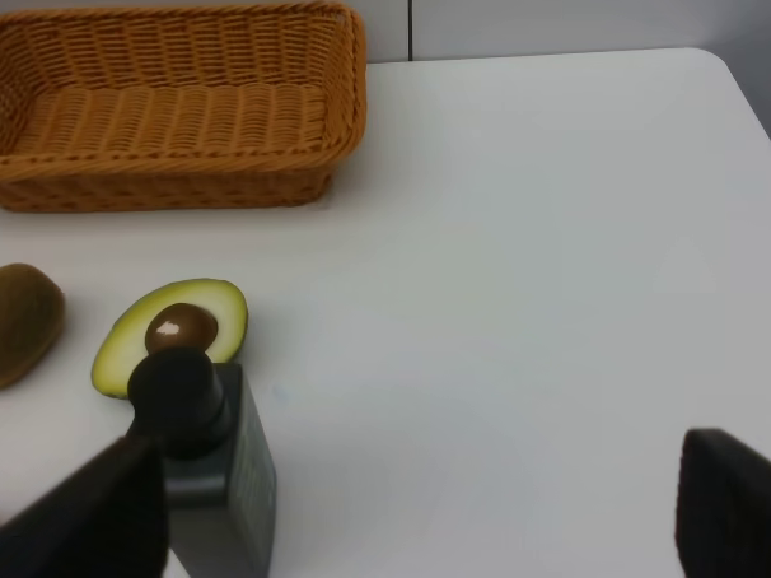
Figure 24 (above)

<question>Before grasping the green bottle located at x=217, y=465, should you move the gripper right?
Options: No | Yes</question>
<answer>No</answer>
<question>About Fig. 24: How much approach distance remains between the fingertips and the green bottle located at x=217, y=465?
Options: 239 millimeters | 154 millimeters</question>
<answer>154 millimeters</answer>
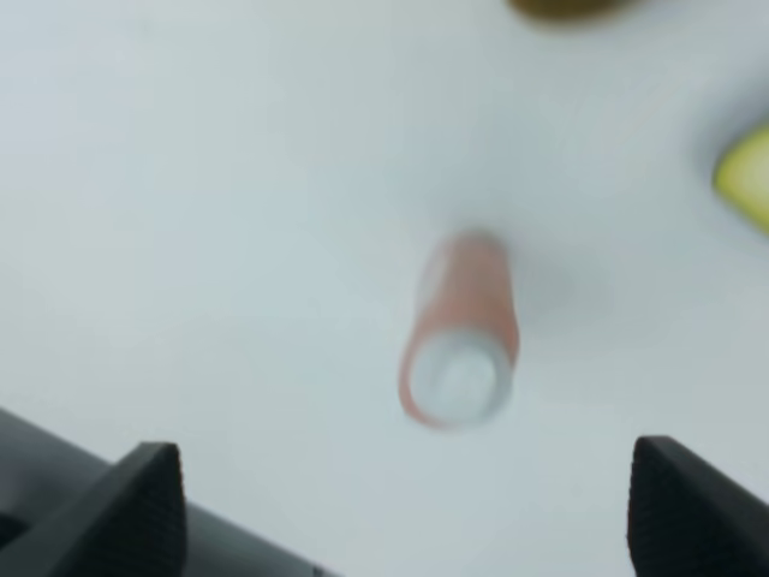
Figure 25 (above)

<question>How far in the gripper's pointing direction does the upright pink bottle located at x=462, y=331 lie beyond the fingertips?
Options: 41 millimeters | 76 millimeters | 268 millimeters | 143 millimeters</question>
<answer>76 millimeters</answer>
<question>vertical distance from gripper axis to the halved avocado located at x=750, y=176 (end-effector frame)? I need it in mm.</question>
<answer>up: 15 millimeters</answer>
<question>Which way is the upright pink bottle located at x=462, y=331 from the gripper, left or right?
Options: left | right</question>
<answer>right</answer>
